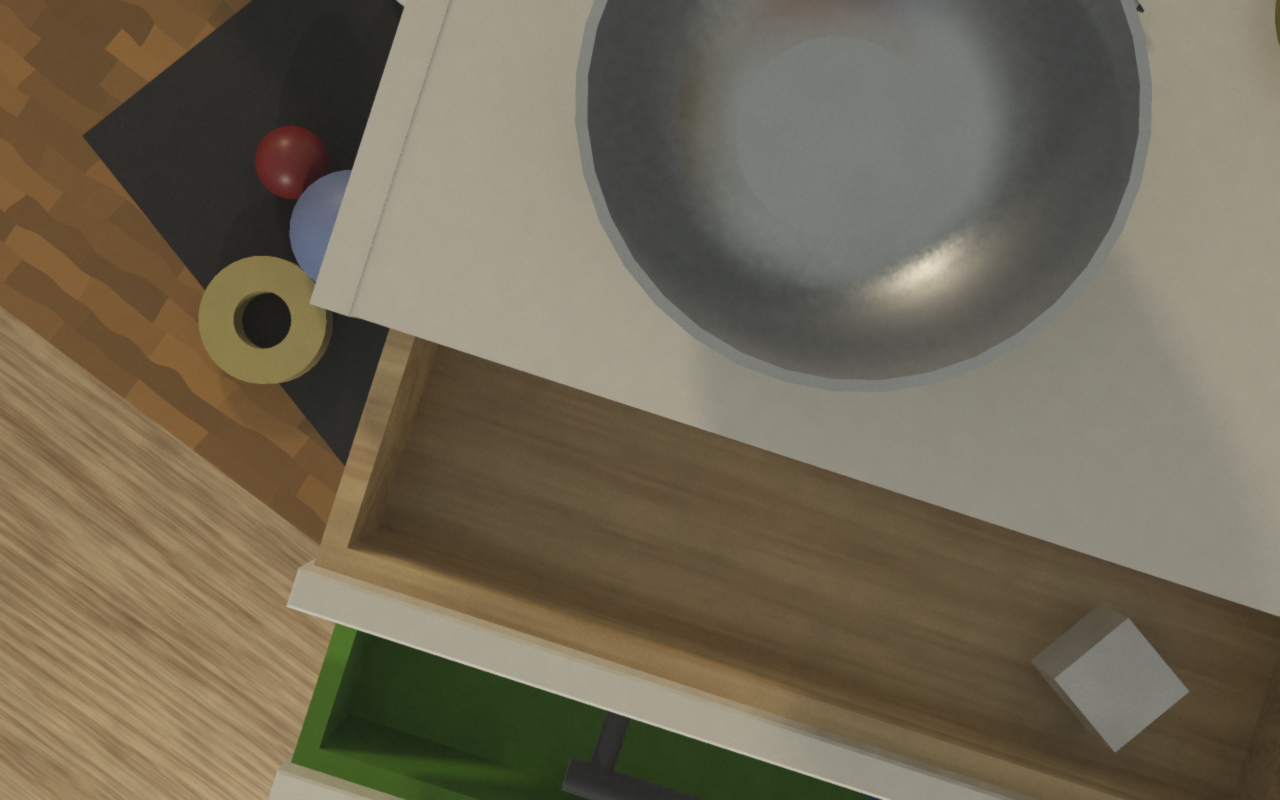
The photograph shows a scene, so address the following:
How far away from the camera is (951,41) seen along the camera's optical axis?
0.433 m

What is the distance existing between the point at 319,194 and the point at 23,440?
2.827 ft

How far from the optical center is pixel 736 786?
0.612 metres

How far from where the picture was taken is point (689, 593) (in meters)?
0.525

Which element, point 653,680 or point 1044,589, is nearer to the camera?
point 653,680

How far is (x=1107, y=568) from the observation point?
525 millimetres

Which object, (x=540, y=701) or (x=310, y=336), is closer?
(x=540, y=701)

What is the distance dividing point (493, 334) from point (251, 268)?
0.456 m

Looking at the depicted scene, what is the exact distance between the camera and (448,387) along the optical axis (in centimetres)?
52.4

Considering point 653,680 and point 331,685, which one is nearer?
point 653,680

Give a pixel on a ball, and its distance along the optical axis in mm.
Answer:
(290, 161), 839 mm

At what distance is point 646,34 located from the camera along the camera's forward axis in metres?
0.413

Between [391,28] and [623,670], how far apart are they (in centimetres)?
52.4

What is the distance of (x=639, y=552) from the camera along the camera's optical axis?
1.723ft

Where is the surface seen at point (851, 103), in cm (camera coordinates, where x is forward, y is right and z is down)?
(43.7, 5.9, -8.3)

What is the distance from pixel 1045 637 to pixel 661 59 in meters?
0.240

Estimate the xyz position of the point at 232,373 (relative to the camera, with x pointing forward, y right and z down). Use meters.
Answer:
(0.862, -0.225, -0.015)

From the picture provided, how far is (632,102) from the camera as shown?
0.415 m

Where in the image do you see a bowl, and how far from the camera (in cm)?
(863,172), 43.7 cm
